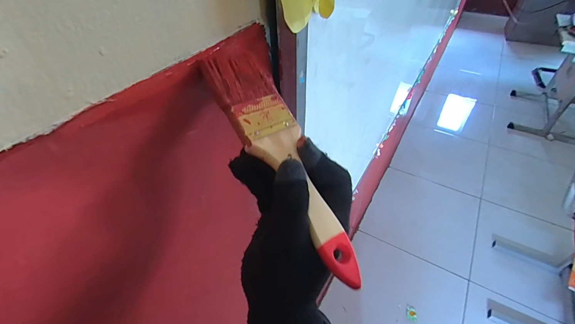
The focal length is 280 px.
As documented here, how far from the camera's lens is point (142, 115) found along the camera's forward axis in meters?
0.186

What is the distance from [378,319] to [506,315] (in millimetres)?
563

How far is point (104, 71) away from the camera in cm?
15.7

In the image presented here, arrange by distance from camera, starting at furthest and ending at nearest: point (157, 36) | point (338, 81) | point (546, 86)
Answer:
point (546, 86), point (338, 81), point (157, 36)

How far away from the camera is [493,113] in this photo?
2.247m

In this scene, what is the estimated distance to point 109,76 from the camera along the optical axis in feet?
0.526

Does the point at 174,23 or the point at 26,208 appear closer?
the point at 26,208

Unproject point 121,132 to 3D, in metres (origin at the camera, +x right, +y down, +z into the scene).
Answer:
(-0.105, -0.019, 0.177)

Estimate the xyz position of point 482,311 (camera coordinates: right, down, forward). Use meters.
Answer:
(0.869, 0.664, 1.250)

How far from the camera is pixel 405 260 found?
1426 mm

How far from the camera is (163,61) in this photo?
0.187m

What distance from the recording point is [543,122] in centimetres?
196.1

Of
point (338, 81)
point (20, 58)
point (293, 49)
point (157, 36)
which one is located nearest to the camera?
point (20, 58)

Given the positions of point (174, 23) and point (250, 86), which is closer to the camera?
point (174, 23)

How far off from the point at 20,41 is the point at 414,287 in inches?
61.54

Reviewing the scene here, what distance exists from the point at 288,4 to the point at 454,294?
1.506 m

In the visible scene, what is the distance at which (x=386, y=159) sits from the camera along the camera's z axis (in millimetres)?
1871

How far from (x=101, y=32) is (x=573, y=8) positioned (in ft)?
8.473

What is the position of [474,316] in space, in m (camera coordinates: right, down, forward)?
(0.822, 0.680, 1.232)

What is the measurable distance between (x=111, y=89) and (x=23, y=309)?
139 millimetres

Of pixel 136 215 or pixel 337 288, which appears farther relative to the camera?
pixel 337 288

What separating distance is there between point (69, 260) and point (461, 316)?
151.6cm

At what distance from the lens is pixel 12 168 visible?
13.7 centimetres
